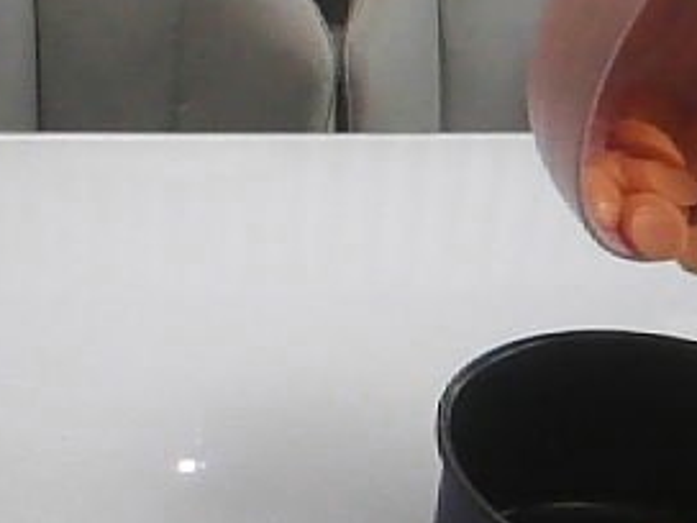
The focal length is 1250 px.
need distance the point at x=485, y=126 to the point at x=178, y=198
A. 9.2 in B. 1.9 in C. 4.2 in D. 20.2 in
D
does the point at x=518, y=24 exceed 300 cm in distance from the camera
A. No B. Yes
A
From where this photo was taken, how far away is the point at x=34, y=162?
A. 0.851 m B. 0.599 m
A
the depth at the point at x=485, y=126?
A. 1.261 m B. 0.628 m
A
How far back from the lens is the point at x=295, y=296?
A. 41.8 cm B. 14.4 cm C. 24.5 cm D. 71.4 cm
D
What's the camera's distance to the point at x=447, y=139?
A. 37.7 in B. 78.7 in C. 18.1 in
A
